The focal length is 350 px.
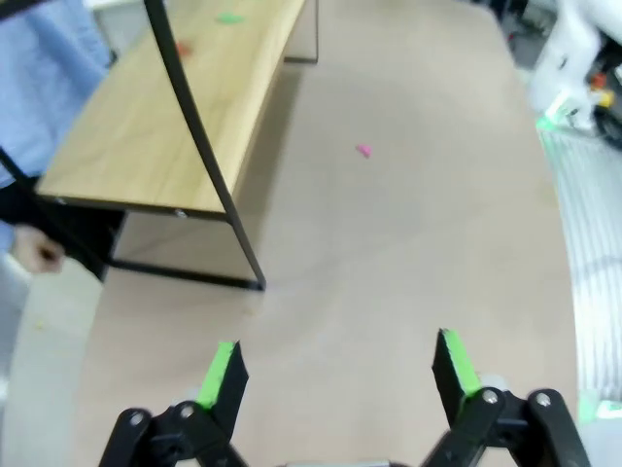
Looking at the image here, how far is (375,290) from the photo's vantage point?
376mm

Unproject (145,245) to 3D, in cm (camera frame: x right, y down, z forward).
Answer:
(-21.4, -0.7, 39.9)

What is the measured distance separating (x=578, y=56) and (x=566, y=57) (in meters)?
0.031

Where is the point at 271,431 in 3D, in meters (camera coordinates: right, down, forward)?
(-0.046, 0.175, 0.310)

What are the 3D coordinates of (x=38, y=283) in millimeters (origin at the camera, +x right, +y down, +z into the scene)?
(-1192, 136, 1157)

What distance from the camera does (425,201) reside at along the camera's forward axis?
42.6cm

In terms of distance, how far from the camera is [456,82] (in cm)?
53.7

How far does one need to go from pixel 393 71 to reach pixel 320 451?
0.570 metres

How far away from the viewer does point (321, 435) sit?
0.309 metres

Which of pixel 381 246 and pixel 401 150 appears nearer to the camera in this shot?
pixel 381 246

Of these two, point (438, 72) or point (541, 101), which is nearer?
point (438, 72)

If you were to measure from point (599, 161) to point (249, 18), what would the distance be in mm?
821

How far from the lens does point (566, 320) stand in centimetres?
35.6

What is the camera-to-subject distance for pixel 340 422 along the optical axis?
315 millimetres

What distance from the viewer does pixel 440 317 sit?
362mm

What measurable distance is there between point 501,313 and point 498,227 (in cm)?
11.7

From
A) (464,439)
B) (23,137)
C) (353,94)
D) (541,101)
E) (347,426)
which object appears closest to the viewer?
(464,439)

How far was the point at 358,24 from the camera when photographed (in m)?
0.609

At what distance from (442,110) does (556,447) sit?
532mm

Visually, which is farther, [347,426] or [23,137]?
[23,137]

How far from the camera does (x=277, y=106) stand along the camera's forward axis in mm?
498

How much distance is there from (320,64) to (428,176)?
0.924 feet

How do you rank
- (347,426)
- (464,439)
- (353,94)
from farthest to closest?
(353,94), (347,426), (464,439)
